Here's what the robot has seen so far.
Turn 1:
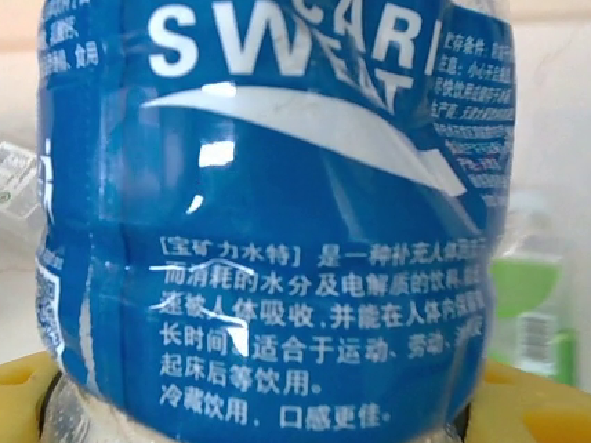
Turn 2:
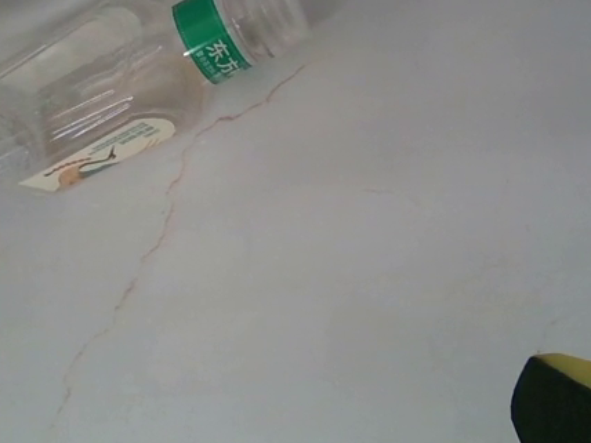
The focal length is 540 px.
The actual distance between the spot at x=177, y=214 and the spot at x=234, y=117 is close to 54 millimetres.
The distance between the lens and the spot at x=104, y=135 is 228 millimetres.
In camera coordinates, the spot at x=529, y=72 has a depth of 223 millimetres.
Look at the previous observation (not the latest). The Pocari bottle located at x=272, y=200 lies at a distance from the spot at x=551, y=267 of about 319 millimetres.
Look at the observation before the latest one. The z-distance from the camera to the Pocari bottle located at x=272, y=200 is 60 millimetres.
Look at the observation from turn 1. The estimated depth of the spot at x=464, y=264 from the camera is 71 millimetres.
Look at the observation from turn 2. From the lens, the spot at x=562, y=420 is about 88 millimetres away.
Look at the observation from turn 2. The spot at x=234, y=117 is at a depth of 257 millimetres.
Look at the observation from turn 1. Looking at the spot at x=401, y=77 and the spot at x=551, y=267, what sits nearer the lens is the spot at x=401, y=77.
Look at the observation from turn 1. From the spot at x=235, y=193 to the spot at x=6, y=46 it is 697 millimetres.
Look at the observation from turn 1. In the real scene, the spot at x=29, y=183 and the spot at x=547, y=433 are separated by 441 millimetres, point to point.
